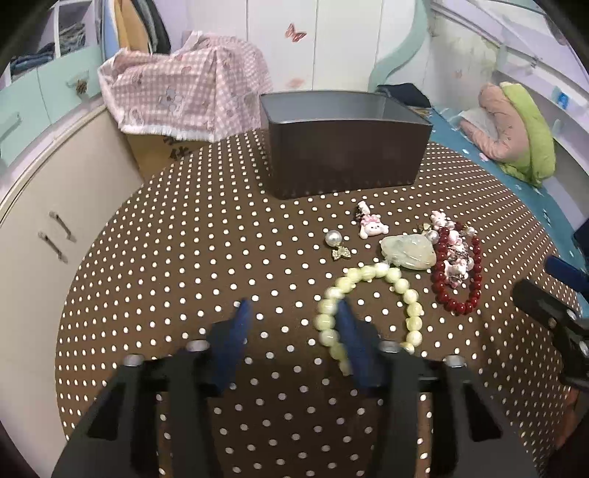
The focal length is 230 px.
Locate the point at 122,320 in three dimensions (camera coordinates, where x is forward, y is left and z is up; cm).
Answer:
(11.8, 12.0, -5.1)

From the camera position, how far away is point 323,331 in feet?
0.393

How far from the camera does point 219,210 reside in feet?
0.594

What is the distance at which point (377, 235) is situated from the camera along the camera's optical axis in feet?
0.539

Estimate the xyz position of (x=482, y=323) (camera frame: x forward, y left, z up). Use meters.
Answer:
(0.115, -0.133, -0.055)

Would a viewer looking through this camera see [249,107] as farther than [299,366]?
Yes

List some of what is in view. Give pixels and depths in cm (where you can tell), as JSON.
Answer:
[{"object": "dark red bead bracelet", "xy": [459, 272]}, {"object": "pink bunny charm", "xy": [372, 224], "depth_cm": 16.2}, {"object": "pale green bead bracelet", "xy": [372, 294]}, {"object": "jade pendant", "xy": [409, 251], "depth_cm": 14.3}, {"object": "pearl charm", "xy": [335, 241], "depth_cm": 15.2}, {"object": "pink checked cloth", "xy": [183, 85], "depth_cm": 51.0}]

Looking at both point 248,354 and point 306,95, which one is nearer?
point 248,354

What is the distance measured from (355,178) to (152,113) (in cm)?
76.9

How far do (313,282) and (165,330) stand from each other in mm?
99

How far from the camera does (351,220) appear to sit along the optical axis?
17.4 cm

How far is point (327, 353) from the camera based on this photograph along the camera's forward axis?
0.371 ft

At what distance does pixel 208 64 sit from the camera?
1.584 ft

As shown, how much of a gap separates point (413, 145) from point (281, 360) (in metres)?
0.195

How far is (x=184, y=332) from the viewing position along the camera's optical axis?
0.118m

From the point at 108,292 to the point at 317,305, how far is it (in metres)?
0.160

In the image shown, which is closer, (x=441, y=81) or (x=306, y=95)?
(x=306, y=95)

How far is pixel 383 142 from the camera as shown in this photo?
0.525 ft
